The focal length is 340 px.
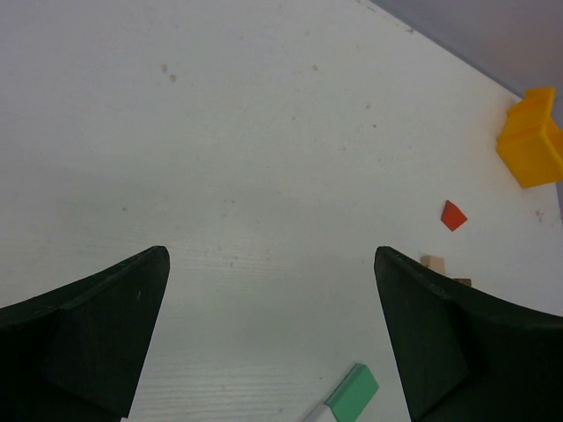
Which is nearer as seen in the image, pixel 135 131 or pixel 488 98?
pixel 135 131

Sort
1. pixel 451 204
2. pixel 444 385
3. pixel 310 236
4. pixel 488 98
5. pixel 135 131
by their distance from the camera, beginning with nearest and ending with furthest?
1. pixel 444 385
2. pixel 135 131
3. pixel 310 236
4. pixel 451 204
5. pixel 488 98

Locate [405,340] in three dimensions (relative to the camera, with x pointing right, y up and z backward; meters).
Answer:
(0.040, -0.042, -0.114)

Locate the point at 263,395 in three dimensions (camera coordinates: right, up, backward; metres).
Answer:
(-0.021, -0.161, -0.302)

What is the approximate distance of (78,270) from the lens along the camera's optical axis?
0.247 metres

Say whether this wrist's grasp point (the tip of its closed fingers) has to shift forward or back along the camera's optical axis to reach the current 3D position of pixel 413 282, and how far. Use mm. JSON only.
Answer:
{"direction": "back", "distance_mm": 41}

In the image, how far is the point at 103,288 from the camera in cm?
9.8

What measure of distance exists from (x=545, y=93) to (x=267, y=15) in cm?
54.0

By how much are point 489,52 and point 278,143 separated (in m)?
0.530

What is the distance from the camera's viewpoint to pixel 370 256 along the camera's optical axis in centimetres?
40.0

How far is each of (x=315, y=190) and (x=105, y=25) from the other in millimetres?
247

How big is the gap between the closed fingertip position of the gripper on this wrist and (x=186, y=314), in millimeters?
163

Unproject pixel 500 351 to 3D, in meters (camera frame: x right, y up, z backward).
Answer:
(0.040, -0.026, -0.063)

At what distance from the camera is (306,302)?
1.124 feet

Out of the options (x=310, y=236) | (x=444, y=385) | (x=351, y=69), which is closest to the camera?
(x=444, y=385)

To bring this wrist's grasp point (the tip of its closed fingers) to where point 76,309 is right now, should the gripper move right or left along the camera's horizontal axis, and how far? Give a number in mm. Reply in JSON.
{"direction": "left", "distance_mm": 45}

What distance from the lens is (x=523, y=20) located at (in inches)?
22.46

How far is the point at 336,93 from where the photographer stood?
1.390ft

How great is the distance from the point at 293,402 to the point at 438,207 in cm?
32.9

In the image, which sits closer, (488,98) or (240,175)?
(240,175)

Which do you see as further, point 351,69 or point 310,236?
point 351,69

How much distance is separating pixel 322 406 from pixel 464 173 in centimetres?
41.2

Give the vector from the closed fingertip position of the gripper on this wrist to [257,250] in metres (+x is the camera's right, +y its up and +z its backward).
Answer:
(-0.020, -0.010, -0.177)

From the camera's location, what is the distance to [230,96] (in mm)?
343

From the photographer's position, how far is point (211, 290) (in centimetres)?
29.5

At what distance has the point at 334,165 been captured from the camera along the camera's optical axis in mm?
398

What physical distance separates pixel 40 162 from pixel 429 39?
0.629m
